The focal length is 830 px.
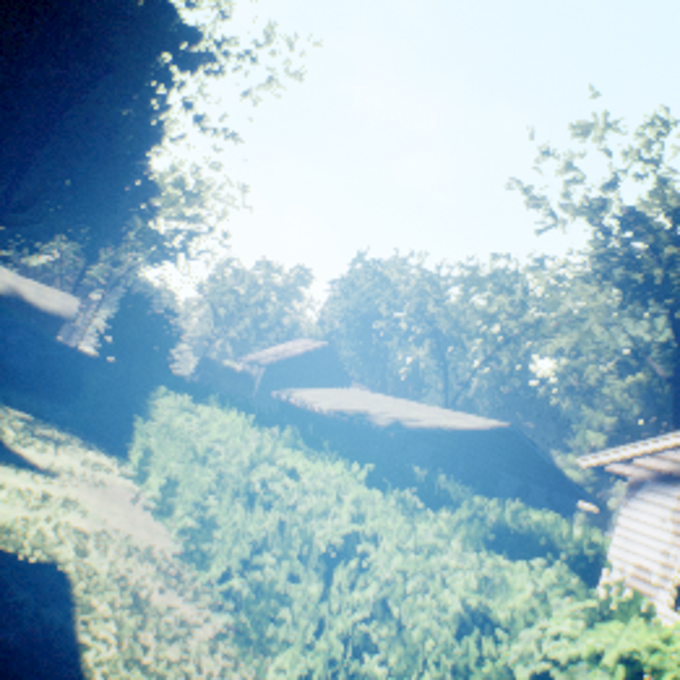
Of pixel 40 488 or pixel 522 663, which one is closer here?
pixel 522 663

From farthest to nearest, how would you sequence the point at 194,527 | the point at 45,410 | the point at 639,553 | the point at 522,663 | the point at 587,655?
the point at 45,410 > the point at 639,553 > the point at 194,527 > the point at 522,663 > the point at 587,655

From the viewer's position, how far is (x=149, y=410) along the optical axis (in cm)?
2384

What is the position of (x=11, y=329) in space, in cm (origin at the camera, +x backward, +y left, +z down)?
(-3632, 1397, -65)

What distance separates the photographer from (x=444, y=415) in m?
43.9

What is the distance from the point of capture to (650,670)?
6.17m

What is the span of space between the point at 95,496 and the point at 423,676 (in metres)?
11.6

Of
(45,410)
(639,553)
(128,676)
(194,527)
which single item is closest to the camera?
(128,676)

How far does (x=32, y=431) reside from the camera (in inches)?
902

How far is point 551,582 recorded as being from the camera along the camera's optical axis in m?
8.34

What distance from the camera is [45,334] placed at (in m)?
39.7

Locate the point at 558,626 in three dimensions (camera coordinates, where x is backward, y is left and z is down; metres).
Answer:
(-5.99, -1.53, 1.96)

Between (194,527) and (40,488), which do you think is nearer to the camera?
(194,527)

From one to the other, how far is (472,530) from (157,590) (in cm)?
478

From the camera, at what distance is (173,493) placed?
680 inches

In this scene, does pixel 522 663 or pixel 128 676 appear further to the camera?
pixel 128 676

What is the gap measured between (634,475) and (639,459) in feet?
1.25

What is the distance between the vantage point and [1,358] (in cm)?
3544

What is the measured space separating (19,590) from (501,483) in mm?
33203

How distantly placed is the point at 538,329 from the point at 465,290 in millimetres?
6602

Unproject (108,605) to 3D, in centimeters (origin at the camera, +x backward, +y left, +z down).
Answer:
(-1044, 274, 309)

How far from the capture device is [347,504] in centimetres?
987

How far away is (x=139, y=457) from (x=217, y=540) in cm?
826
